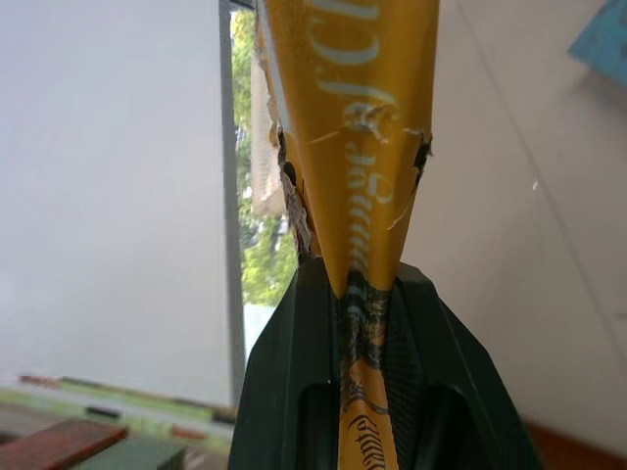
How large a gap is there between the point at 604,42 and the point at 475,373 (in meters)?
0.322

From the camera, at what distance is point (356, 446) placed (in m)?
0.092

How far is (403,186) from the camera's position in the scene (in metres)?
0.064

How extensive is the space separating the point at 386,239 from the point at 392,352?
2.2cm

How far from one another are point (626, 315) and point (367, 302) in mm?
276

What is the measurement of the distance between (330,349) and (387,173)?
0.030m

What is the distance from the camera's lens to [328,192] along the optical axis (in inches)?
2.58

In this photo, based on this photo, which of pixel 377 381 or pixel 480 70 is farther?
pixel 480 70

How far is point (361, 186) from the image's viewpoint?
0.065 metres

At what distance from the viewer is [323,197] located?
0.066 m

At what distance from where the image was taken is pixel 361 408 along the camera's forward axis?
8.6cm

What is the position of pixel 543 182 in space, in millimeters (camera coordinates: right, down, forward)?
(189, -45, 315)

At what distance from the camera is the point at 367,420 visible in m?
0.087

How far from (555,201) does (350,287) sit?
0.299 meters

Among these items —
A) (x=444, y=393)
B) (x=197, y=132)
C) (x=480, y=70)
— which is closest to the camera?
(x=444, y=393)

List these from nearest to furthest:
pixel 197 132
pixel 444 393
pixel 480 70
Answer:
1. pixel 444 393
2. pixel 480 70
3. pixel 197 132

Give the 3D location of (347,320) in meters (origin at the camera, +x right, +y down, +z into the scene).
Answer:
(0.007, 0.017, 0.077)

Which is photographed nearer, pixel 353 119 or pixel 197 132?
pixel 353 119

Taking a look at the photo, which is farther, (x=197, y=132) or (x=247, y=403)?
(x=197, y=132)

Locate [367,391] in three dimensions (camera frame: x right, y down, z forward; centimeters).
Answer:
(1.2, 3.3, 8.3)

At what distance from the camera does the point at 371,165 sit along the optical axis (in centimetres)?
6.3

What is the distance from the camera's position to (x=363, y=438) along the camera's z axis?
9.0cm
